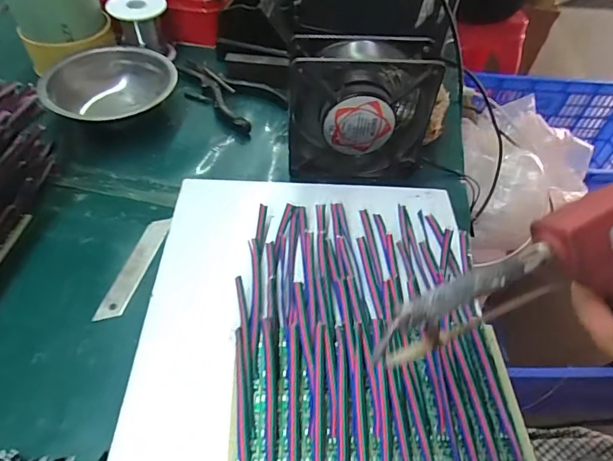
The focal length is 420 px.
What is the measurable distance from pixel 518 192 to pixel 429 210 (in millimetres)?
365

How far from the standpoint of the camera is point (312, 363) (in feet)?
0.841

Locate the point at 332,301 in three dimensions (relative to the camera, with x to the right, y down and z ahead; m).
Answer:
(0.017, 0.046, 0.277)

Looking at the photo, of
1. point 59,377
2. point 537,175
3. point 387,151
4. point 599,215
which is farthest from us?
point 537,175

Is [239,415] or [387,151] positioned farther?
[387,151]

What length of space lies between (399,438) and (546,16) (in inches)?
85.79

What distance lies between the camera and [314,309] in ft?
0.898

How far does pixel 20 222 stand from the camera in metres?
0.356

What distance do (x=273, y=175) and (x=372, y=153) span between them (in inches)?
3.79

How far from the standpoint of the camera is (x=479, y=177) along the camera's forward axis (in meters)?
0.646

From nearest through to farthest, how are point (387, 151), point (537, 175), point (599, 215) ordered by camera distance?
1. point (599, 215)
2. point (387, 151)
3. point (537, 175)

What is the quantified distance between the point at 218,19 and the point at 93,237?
0.305 meters

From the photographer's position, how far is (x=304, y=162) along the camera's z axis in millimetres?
398

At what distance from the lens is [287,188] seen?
35.0 cm

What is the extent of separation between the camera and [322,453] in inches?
9.00

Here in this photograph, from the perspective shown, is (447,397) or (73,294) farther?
(73,294)

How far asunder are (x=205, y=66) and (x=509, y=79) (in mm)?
1089

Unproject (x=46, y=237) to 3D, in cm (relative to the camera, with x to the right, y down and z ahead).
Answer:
(-21.4, 0.6, 35.0)

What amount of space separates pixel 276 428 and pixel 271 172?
0.800 feet

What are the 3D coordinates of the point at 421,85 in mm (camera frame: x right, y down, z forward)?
(93, -117, 344)

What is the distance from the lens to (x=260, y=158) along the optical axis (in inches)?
16.72

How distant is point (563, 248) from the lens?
20.0cm

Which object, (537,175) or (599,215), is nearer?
(599,215)
